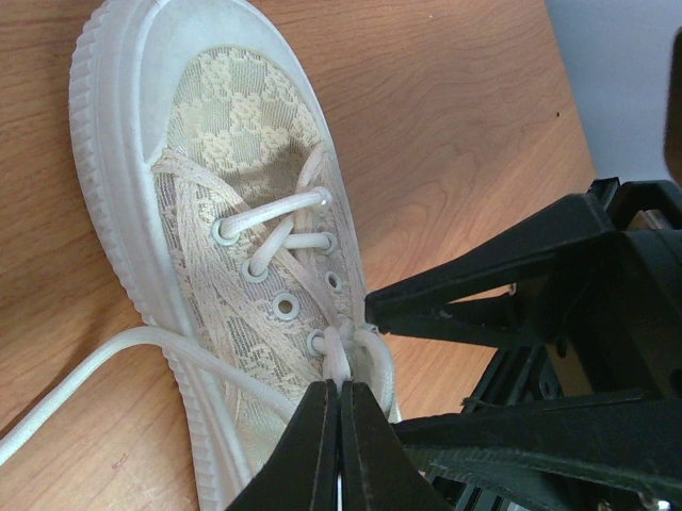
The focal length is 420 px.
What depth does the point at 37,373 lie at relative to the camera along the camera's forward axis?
0.448 ft

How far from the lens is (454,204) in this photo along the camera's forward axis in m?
0.317

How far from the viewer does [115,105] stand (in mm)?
122

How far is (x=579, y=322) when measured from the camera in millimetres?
147

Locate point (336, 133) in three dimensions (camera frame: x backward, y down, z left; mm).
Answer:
(-241, -72, 0)

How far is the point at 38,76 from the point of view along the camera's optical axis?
146 mm

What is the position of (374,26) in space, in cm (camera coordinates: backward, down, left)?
(-27.6, -15.4, -2.5)

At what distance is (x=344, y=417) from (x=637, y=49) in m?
0.644

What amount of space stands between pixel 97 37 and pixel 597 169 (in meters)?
0.669

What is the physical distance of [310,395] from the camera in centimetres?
8.4

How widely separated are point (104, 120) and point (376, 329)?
11.2 cm

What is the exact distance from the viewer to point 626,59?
1.723 ft

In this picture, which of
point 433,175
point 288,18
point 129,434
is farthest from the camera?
point 433,175

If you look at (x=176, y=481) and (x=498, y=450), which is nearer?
(x=498, y=450)

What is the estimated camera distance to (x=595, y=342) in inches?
5.46

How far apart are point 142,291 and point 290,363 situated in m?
0.054

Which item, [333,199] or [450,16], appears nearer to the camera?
[333,199]

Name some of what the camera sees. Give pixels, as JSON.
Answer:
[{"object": "white lace", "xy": [339, 365]}]
